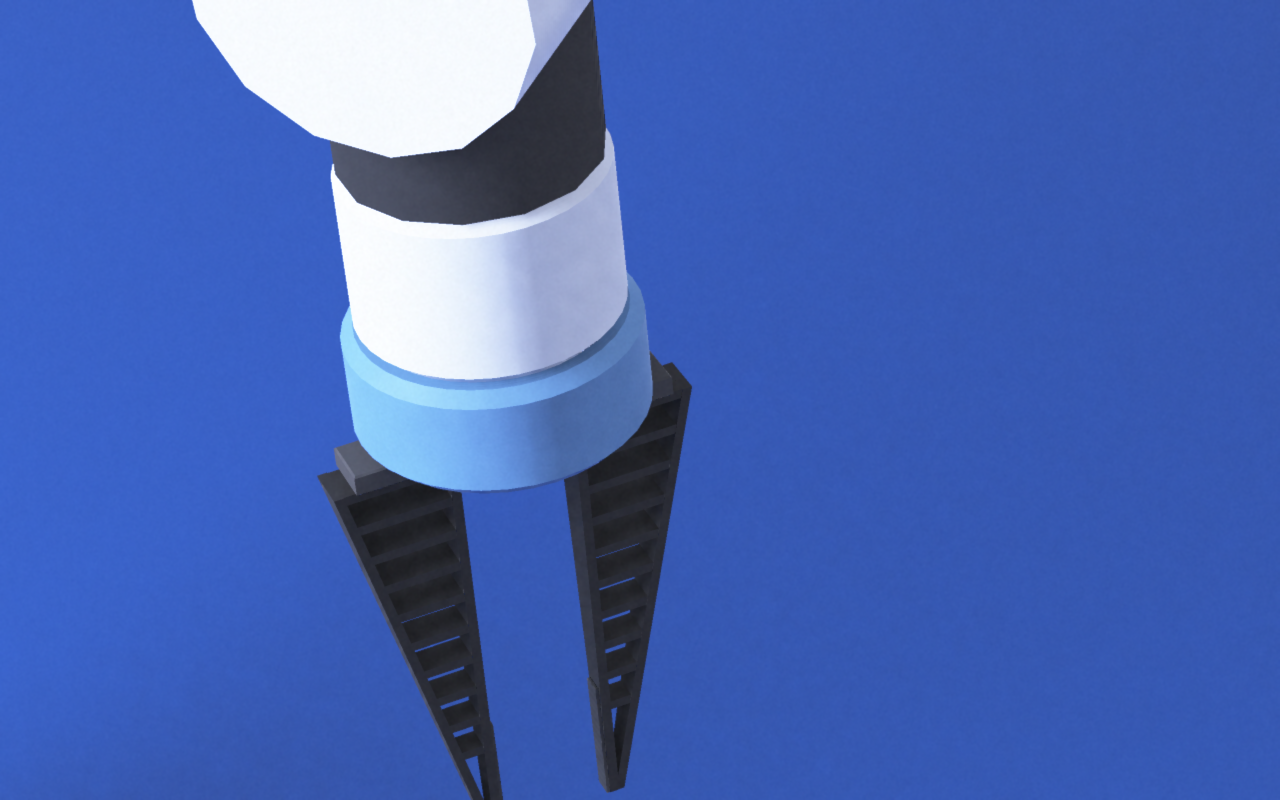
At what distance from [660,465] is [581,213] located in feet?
0.340

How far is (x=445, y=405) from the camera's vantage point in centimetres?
93.4

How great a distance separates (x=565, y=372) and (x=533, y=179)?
54mm

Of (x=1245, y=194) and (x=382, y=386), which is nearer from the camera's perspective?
(x=382, y=386)

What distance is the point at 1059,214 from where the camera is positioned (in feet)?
5.718

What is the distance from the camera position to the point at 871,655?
1522 mm

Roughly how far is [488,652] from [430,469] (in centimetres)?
56.7

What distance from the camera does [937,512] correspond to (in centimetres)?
158.8

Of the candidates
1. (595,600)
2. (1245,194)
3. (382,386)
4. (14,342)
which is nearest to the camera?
(382,386)

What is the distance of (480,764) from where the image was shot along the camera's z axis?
103.8 cm

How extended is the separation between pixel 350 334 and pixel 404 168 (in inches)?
2.74

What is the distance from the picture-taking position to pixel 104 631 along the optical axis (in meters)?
1.502

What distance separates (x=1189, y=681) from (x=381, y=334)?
0.661m

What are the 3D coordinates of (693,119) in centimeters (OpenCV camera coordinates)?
(2.4, -12.7, 177.7)

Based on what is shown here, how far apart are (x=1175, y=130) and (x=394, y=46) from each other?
38.53 inches

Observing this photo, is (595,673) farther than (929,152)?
No

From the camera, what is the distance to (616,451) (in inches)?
39.10

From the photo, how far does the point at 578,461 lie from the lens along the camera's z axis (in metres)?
0.949

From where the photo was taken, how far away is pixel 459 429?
93.7 centimetres

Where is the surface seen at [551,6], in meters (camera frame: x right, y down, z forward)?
(-0.019, -0.086, 0.857)

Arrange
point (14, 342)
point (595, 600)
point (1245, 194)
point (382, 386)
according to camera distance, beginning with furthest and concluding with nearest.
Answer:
1. point (1245, 194)
2. point (14, 342)
3. point (595, 600)
4. point (382, 386)

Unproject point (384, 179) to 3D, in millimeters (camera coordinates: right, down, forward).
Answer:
(-59, -51, 908)
